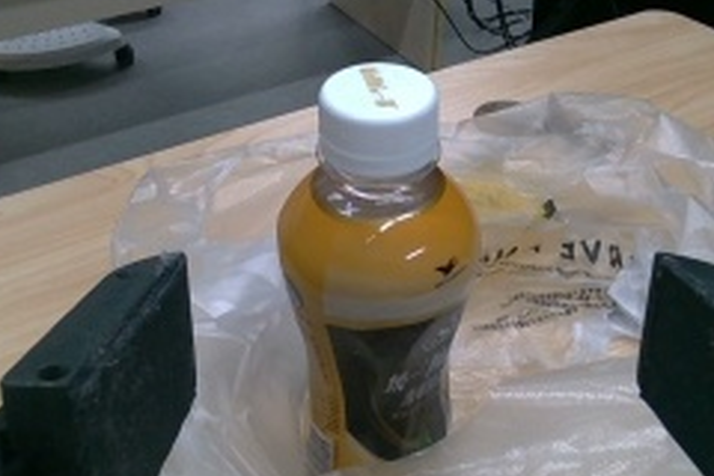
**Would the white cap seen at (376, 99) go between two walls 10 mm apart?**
no

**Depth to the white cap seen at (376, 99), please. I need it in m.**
Maybe 0.156 m.

